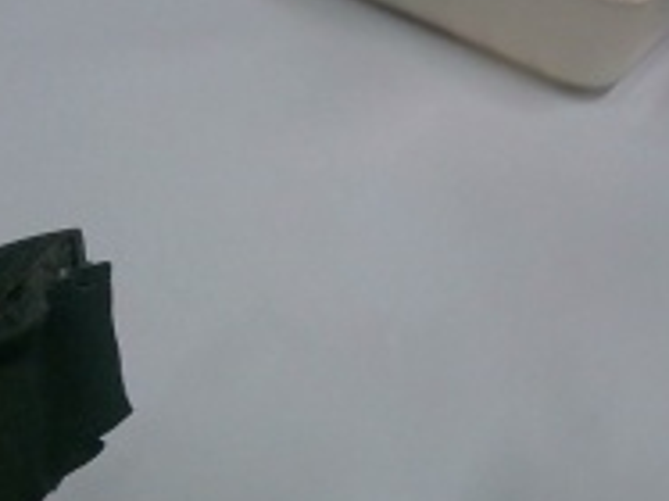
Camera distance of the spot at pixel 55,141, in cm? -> ~28.3 cm.
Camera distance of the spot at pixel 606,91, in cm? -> ~35.9 cm.
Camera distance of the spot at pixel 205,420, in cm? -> ~20.4 cm.
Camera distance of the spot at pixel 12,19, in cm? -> ~34.2 cm.
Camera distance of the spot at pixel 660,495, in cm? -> ~20.0 cm.
